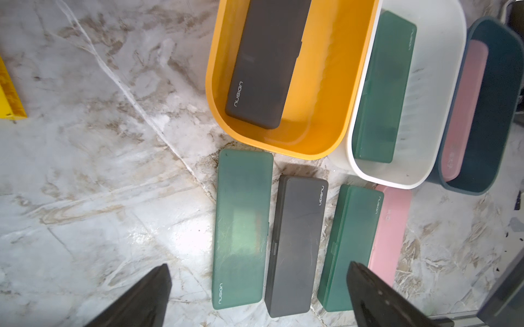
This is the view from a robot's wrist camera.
- Given the green pencil case at pixel (244, 167), is the pink case at pixel (388, 241) left or right of it in the image?
- right
- Direction check: does moving the pink case at pixel (388, 241) to the yellow bin at pixel (308, 135) mean going left or right in the image?
- left
- Given a maximum jaw aperture of 10 cm, is the green pencil case at pixel (244, 167) narrow enough to be grasped between the jaws?
- yes
- Measured from the green pencil case at pixel (244, 167), is the pink case at pixel (388, 241) up or down in the camera frame?
- down
- To land on the pink case at pixel (388, 241), should the yellow bin at pixel (308, 135) move up or down on screen?
- down
